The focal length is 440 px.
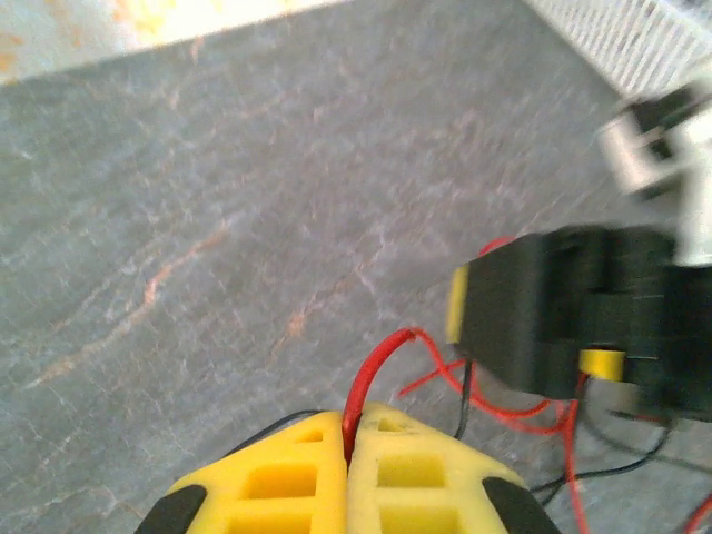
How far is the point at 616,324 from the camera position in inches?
5.42

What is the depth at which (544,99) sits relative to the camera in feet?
1.384

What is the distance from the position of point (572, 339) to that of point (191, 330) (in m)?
0.252

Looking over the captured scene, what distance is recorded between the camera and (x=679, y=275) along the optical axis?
0.470 feet

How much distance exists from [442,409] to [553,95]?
12.82 inches

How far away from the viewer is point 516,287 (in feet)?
0.530

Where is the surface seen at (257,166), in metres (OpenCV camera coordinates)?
(-0.081, -0.089, 0.382)

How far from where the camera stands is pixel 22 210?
35.9 cm

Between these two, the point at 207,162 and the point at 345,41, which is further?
the point at 345,41

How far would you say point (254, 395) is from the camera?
29.4 centimetres

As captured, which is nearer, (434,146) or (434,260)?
(434,260)

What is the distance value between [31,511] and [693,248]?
36.4 cm

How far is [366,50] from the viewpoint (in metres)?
0.451

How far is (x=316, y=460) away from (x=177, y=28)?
1.638 ft

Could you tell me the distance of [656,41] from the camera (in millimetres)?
348

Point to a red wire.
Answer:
(369, 365)

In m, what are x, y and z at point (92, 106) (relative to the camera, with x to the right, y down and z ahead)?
(-0.245, -0.154, 0.412)

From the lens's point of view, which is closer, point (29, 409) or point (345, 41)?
point (29, 409)
